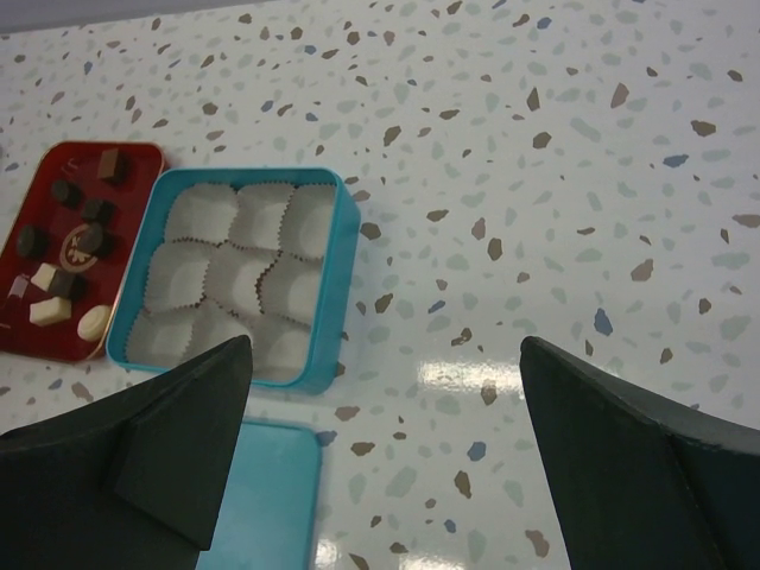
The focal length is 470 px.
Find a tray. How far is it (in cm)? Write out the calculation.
Location: (73, 160)
Endpoints: (33, 356), (105, 143)
Size in pixels = √((105 − 33)² + (356 − 143)²) = 225 px
True size ≈ 24.1 cm
Depth = focal length × true size ÷ size in pixels = 470 × 24.1 ÷ 225 = 50.3 cm
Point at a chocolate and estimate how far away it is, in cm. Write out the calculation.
Location: (32, 238)
Endpoints: (32, 226), (32, 258)
Size in pixels = 258 − 226 = 32 px
True size ≈ 3.4 cm
Depth = focal length × true size ÷ size in pixels = 470 × 3.4 ÷ 32 = 49.9 cm
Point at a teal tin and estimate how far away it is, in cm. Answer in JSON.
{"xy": [315, 379], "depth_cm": 35.9}
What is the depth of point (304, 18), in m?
0.527
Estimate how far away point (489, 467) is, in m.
0.345
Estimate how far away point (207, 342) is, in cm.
40.9
